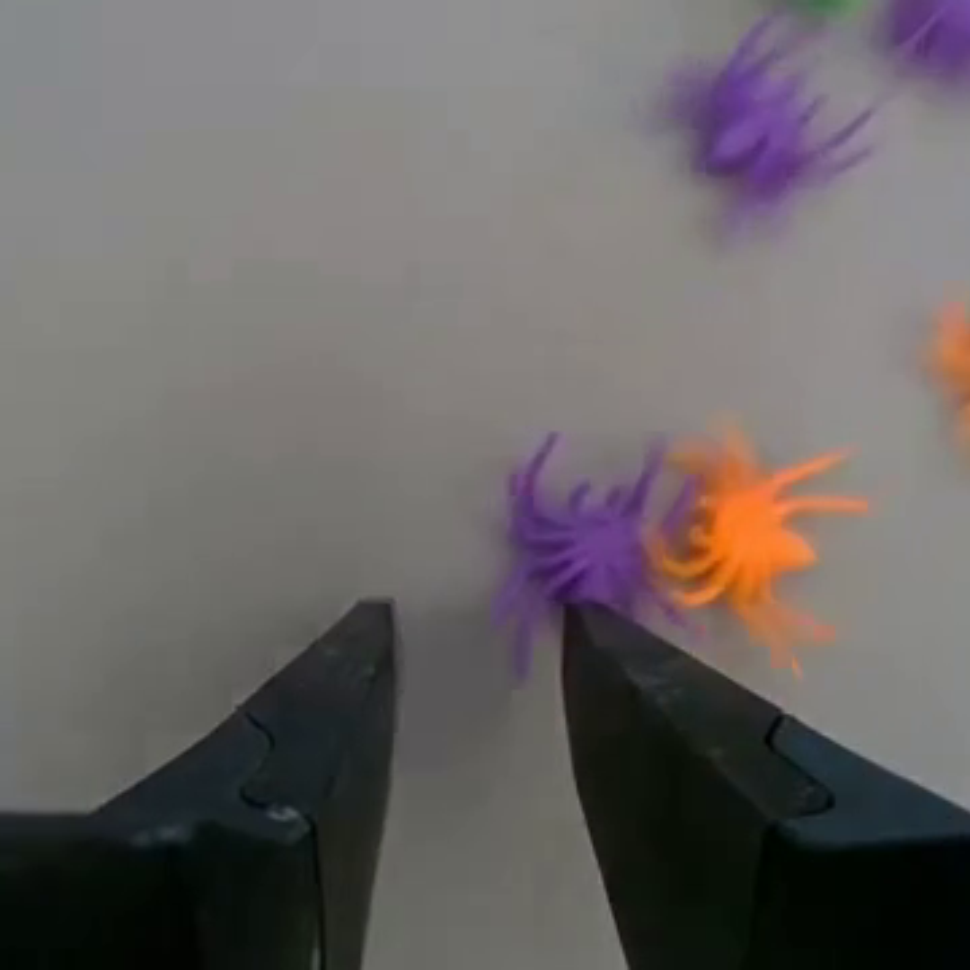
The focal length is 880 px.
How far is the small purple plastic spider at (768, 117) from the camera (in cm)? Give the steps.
Physical size: about 2.2 cm
Endpoints: (732, 55), (810, 188)
Size in pixels = sqrt((810 - 732)^2 + (188 - 55)^2) = 154 px
Distance from the camera = focal length * physical size / size in pixels = 880 * 2.2 / 154 = 12.6 cm
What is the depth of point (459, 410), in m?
0.11
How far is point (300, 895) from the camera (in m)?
0.06
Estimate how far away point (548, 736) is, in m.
0.11
